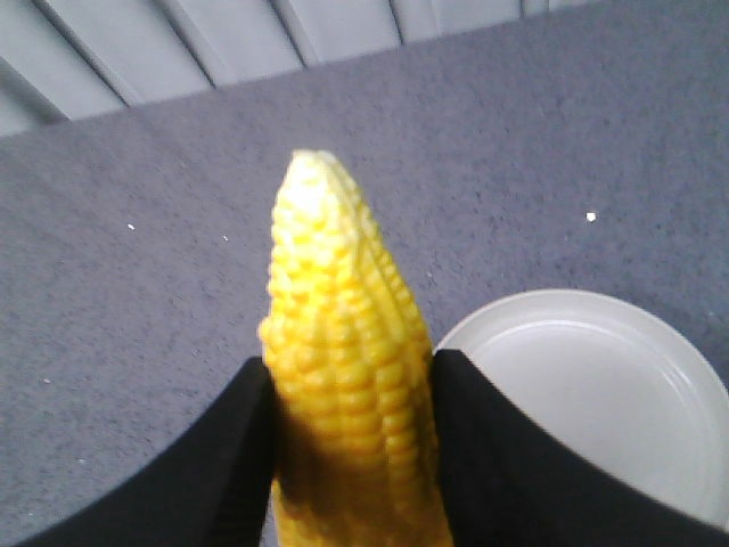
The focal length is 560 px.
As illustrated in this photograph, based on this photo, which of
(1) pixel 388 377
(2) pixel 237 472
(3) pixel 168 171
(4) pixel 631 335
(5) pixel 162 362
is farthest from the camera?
(3) pixel 168 171

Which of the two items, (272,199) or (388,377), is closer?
(388,377)

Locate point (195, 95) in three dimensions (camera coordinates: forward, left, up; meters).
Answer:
(0.694, 0.191, 0.190)

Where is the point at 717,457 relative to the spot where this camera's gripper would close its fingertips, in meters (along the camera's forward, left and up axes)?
(0.212, -0.214, -0.092)

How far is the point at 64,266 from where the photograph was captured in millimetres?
624

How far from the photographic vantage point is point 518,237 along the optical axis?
0.459 meters

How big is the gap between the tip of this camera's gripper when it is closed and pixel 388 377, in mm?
17

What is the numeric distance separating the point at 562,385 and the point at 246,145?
16.08 inches

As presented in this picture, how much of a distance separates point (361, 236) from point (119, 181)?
0.625 meters

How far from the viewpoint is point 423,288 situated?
463mm

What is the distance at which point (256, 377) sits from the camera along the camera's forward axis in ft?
0.337

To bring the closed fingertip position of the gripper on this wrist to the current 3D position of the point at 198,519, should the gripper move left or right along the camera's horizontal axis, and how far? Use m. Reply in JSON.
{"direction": "left", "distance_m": 0.017}

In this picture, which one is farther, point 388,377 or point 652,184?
point 652,184

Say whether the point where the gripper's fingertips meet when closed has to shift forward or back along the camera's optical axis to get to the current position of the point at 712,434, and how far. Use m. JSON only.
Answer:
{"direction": "forward", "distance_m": 0.218}

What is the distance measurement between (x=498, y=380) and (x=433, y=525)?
0.304m

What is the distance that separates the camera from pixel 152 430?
488mm

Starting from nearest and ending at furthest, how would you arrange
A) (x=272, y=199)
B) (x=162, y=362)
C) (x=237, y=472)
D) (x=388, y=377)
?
(x=237, y=472) < (x=388, y=377) < (x=162, y=362) < (x=272, y=199)

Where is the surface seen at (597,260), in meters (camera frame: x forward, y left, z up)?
(0.427, -0.185, -0.008)

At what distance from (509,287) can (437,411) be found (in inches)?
13.60

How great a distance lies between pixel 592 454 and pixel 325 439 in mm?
319

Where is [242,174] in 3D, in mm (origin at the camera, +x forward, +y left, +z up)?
(605, 117, 81)

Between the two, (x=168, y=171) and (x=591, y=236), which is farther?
(x=168, y=171)

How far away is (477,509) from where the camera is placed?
0.086 metres

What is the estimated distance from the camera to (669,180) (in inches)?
17.36

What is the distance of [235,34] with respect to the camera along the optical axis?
2.027ft

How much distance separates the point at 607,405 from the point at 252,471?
34.5 cm

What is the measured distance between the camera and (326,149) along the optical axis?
0.579m
